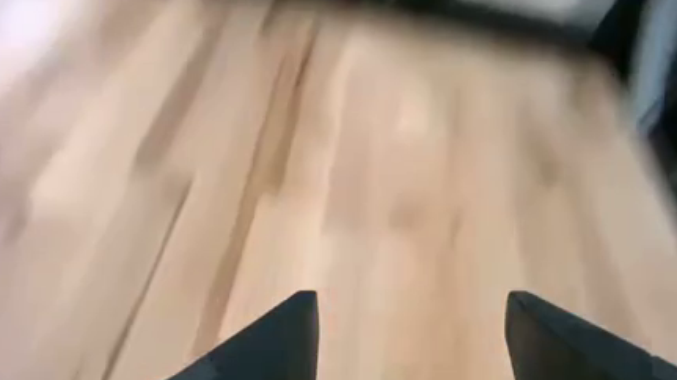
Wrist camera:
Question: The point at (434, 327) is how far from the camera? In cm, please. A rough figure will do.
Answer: Somewhere near 32 cm.

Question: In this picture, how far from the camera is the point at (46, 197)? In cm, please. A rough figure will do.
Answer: Roughly 34 cm.

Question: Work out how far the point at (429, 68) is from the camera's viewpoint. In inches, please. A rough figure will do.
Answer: It's roughly 22 in from the lens.

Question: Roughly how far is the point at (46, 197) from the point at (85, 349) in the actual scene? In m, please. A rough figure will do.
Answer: It comes to 0.12 m.

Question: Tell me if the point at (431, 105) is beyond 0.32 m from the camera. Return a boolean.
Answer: True

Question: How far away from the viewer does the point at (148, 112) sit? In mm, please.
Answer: Looks like 416 mm.

